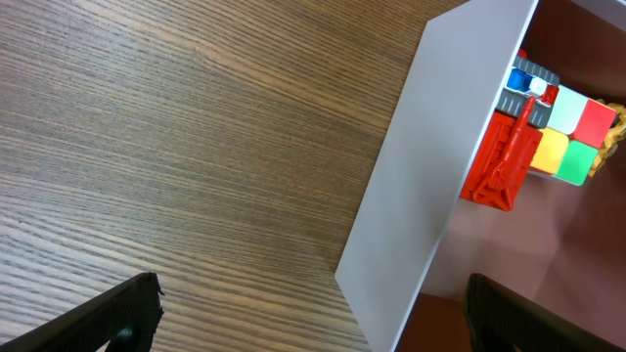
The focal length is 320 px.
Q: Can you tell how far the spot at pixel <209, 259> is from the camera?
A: The depth is 21.8 centimeters.
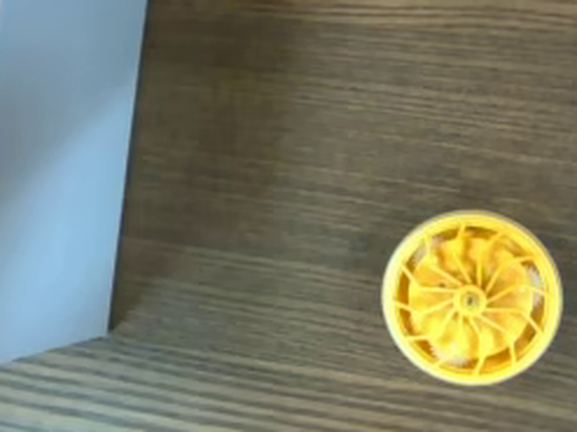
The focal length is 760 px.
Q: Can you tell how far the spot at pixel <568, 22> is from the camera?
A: The depth is 24.4 centimeters.
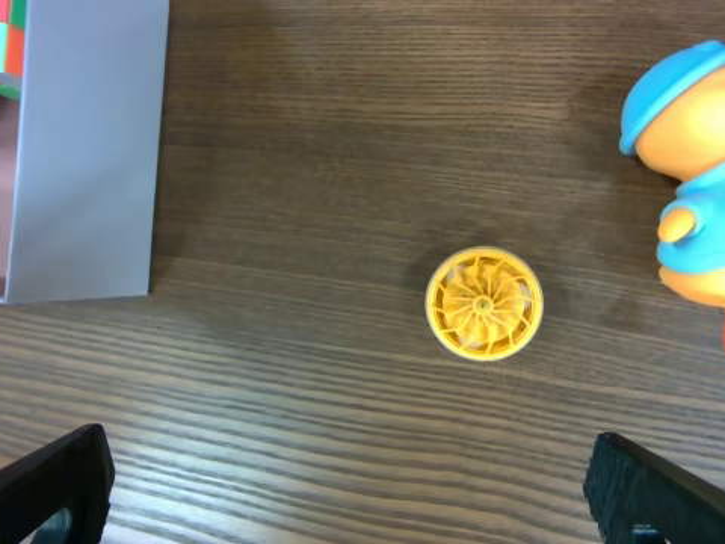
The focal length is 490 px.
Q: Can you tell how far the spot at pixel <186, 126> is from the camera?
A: The depth is 28.0 centimeters.
